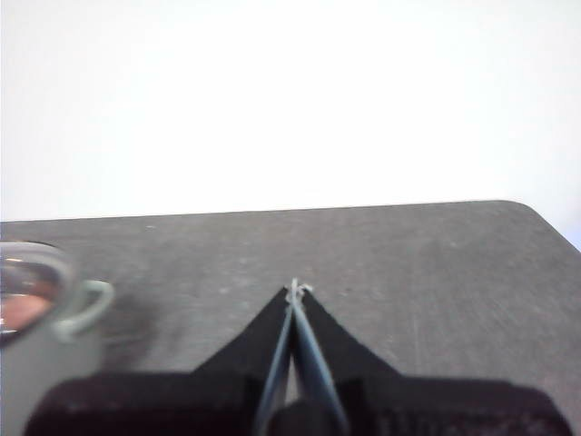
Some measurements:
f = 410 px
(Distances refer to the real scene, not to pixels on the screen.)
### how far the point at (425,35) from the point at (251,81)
30.0 centimeters.

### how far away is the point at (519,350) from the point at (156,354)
42.5 centimeters.

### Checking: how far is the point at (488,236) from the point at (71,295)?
62.0 centimeters.

